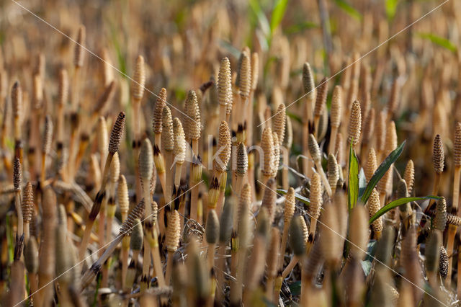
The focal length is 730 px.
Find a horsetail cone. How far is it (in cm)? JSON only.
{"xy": [223, 148], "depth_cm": 42.0}
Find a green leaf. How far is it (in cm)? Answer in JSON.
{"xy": [397, 204], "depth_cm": 42.7}
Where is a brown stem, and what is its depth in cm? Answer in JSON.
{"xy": [285, 169], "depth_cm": 49.4}
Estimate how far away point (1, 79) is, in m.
0.610
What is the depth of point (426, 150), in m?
0.653
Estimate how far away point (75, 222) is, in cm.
56.5
